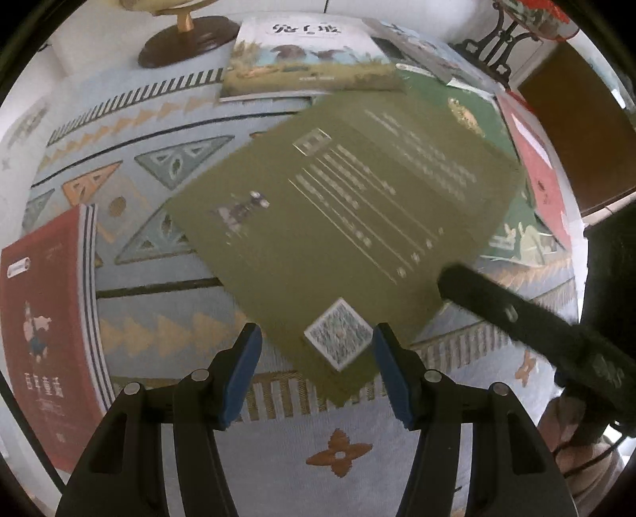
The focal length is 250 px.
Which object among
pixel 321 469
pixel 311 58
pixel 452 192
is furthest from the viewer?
pixel 311 58

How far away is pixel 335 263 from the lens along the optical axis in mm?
144

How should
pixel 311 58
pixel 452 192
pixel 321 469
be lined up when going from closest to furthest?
pixel 321 469
pixel 452 192
pixel 311 58

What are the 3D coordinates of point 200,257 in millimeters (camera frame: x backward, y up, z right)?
(-140, 5, -71)

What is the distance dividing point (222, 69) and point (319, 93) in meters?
0.110

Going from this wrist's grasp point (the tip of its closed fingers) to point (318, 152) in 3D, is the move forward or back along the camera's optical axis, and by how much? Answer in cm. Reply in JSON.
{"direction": "forward", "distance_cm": 2.9}

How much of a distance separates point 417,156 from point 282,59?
0.547 ft

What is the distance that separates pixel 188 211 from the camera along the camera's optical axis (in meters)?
0.145

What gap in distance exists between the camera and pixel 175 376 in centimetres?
12.3

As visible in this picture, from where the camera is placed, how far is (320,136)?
163 mm

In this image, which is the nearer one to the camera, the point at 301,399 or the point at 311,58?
the point at 301,399

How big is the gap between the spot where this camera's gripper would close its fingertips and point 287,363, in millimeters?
29

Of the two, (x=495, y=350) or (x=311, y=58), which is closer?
(x=495, y=350)

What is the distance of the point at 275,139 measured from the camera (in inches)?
6.37

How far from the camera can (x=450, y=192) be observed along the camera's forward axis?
155 millimetres

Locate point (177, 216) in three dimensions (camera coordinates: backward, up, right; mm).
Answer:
(-143, 33, -93)

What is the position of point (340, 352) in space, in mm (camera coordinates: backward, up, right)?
(-137, -51, 14)

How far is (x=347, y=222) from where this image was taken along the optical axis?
149mm

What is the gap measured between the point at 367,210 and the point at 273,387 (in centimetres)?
12.4

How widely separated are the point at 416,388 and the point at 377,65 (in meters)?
0.267

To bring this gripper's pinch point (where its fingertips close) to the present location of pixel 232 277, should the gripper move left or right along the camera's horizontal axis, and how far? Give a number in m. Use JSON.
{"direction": "left", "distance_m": 0.049}

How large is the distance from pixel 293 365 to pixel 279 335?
0.020 m

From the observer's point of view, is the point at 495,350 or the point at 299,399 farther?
the point at 495,350

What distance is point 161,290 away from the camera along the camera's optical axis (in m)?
0.132

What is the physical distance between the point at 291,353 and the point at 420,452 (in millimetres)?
101

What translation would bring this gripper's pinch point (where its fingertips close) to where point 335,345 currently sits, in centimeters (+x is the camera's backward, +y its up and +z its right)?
(-0.6, -1.2, 1.2)

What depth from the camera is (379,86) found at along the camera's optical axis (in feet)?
0.580
